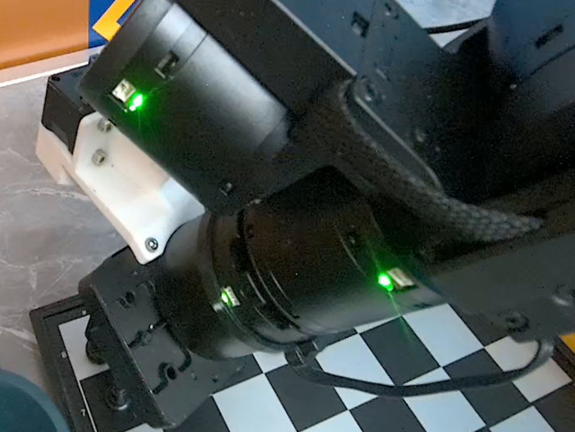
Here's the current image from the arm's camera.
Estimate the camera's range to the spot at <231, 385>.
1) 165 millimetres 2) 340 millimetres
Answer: 2) 340 millimetres
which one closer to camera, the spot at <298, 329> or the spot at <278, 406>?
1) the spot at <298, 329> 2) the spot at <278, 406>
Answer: 1) the spot at <298, 329>
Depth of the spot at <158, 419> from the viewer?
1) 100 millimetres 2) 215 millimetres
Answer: 2) 215 millimetres
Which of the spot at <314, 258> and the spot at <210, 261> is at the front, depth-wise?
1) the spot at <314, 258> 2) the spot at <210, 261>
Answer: 1) the spot at <314, 258>
